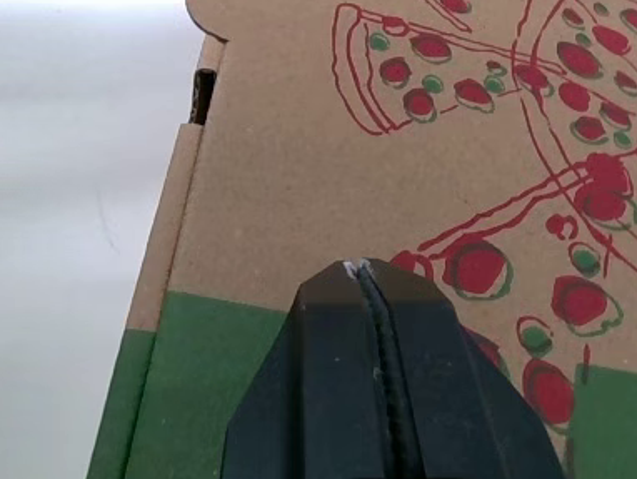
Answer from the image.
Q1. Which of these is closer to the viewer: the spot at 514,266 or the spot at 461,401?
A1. the spot at 461,401

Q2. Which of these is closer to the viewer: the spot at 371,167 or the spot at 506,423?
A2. the spot at 506,423

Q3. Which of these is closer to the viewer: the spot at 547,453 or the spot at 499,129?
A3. the spot at 547,453

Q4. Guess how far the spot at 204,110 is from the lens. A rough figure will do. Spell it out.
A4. twelve centimetres

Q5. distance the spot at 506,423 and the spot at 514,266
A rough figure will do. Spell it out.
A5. five centimetres

